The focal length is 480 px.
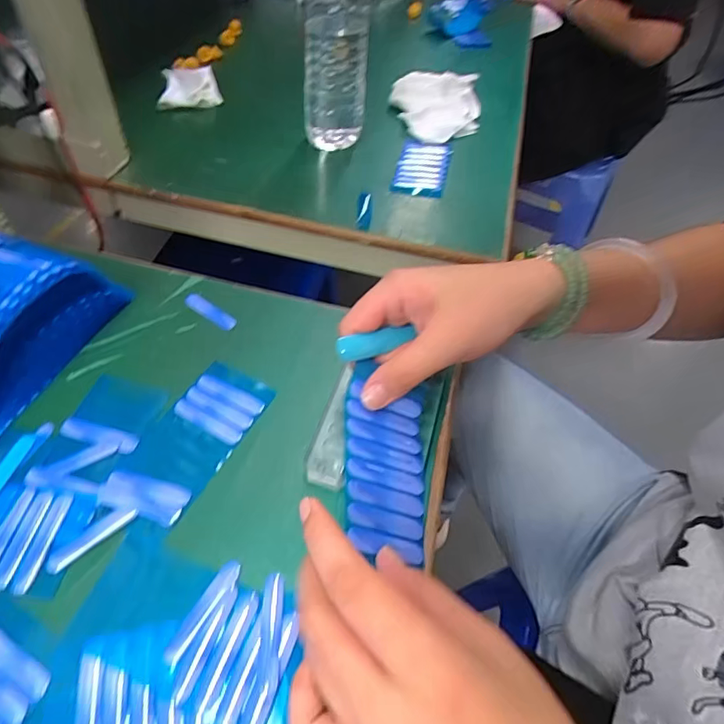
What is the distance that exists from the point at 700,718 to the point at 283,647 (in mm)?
200

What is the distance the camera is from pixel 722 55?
1056 mm

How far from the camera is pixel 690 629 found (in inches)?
11.86

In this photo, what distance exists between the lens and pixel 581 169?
1187 mm

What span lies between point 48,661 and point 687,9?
51.31 inches

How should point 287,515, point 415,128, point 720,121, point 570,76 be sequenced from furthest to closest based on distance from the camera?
1. point 720,121
2. point 570,76
3. point 415,128
4. point 287,515

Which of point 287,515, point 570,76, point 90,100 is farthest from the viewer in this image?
point 570,76

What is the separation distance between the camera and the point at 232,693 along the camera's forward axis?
0.724ft

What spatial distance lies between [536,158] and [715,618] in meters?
1.062

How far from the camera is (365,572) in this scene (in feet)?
0.603

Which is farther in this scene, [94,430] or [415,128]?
[415,128]

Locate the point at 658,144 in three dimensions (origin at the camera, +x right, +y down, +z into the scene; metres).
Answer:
(0.701, -0.523, 1.194)

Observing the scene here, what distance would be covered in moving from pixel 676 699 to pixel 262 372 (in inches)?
11.19

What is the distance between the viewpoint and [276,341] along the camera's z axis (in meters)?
0.351

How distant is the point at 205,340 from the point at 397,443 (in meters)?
0.164

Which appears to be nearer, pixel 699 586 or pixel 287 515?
pixel 287 515

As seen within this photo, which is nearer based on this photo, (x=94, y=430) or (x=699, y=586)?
(x=94, y=430)

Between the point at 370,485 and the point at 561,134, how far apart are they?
113.9 centimetres

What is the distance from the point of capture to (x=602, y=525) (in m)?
0.490

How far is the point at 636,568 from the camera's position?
1.302 ft

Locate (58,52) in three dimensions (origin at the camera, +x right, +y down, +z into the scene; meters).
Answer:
(-0.267, -0.271, 0.376)

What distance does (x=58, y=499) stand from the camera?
0.263 metres

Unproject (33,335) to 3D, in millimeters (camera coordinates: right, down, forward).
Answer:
(-219, -18, 295)
